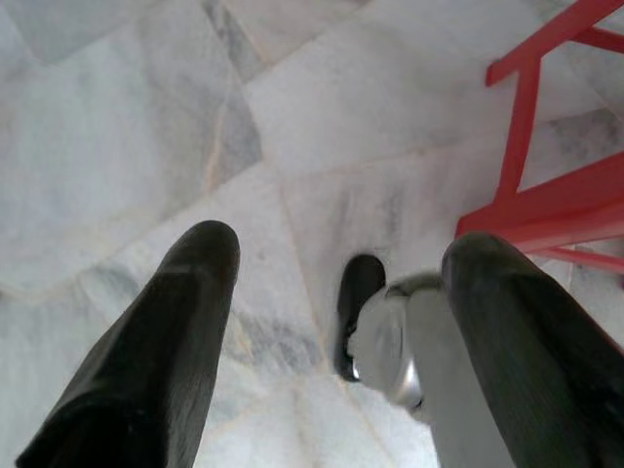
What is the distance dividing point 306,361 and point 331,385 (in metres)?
0.055

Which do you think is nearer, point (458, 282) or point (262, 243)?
point (458, 282)

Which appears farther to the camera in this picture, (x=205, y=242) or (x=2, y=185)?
(x=2, y=185)

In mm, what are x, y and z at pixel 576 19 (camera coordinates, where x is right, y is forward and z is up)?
(325, 486, 261)

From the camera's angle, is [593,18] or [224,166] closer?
[593,18]

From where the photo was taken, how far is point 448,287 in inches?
4.05

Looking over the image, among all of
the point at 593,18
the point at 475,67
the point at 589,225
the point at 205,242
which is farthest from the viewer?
the point at 475,67

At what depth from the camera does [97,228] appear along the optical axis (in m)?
0.650

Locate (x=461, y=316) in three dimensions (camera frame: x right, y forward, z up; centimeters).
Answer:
(3.5, 9.4, -2.0)

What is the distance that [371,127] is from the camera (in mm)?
670

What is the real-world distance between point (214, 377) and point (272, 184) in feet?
1.909

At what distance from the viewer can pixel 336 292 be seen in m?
0.639

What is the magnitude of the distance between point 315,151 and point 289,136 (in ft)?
0.167

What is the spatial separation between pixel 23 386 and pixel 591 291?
0.936 m

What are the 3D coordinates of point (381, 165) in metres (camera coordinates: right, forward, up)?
(0.113, 0.662, 0.110)

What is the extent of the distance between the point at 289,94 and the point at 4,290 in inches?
22.37

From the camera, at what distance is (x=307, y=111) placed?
26.43 inches

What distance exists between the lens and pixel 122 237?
648 mm

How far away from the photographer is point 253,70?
678 mm

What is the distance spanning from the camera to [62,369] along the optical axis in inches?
24.77

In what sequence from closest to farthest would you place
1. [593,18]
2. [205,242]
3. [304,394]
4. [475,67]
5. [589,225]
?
[205,242] < [589,225] < [593,18] < [304,394] < [475,67]

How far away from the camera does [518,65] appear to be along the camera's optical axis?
0.592 m

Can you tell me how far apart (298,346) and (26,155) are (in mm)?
556
